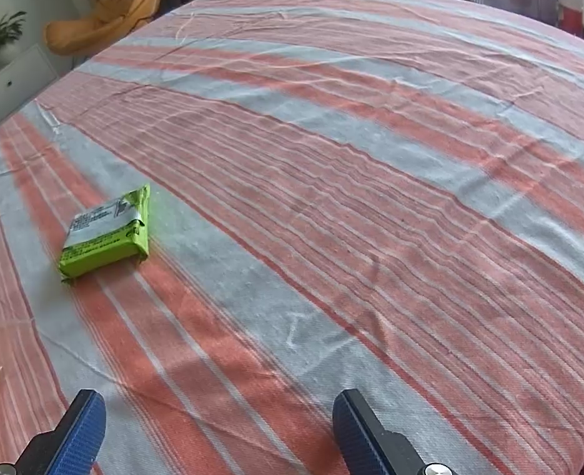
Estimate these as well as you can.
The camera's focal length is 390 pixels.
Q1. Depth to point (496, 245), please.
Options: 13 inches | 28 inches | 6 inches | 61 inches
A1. 6 inches

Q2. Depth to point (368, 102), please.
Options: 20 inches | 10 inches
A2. 10 inches

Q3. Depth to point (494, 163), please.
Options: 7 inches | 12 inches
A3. 7 inches

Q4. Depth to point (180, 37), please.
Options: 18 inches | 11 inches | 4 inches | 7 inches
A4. 18 inches

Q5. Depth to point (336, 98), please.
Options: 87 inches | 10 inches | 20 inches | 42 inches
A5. 10 inches

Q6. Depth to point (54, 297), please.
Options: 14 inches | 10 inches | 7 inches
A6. 7 inches

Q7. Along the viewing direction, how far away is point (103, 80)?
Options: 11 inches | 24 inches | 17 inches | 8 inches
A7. 17 inches

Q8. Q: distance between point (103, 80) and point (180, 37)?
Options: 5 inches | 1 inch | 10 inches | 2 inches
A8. 5 inches

